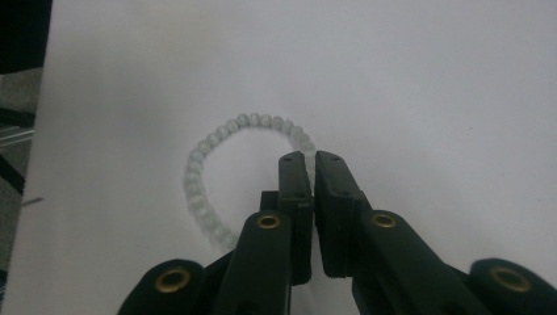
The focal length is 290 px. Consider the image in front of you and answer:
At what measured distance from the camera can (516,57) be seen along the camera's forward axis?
0.169m

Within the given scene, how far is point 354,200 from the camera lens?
0.074 meters

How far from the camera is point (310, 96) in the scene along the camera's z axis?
154 mm

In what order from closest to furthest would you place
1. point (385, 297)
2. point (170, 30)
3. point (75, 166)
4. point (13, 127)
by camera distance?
point (385, 297), point (75, 166), point (170, 30), point (13, 127)

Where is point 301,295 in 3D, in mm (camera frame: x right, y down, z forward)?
(8, 49, 100)

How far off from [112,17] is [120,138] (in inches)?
4.55

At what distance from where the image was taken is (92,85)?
163 millimetres

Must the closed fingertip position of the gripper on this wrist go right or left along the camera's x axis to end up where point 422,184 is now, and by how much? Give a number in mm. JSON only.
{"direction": "right", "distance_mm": 54}

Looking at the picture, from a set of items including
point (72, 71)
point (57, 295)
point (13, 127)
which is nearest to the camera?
point (57, 295)

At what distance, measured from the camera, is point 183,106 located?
152mm

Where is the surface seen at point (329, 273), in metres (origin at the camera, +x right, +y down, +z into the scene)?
(0.014, 0.032, 0.078)

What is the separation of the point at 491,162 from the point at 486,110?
3.3 centimetres

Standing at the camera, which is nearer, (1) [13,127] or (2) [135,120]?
(2) [135,120]

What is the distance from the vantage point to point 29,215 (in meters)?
0.119

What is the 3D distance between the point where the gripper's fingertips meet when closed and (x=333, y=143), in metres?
0.032

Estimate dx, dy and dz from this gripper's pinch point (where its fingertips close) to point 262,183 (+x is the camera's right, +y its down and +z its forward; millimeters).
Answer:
(-16, 5, 12)

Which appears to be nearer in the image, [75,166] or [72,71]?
[75,166]

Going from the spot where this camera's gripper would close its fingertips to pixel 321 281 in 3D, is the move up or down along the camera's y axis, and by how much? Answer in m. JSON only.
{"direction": "down", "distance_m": 0.035}

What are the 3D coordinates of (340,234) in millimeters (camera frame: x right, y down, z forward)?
(17, 20, 75)

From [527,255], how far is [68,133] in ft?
0.685

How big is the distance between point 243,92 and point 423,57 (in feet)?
0.361

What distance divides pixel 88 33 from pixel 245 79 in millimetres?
120

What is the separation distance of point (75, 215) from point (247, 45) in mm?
131

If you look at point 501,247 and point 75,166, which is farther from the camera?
point 75,166

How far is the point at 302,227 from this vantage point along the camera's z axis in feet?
0.246

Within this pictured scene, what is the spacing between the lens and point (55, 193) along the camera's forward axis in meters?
0.125

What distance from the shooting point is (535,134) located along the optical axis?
0.449 ft
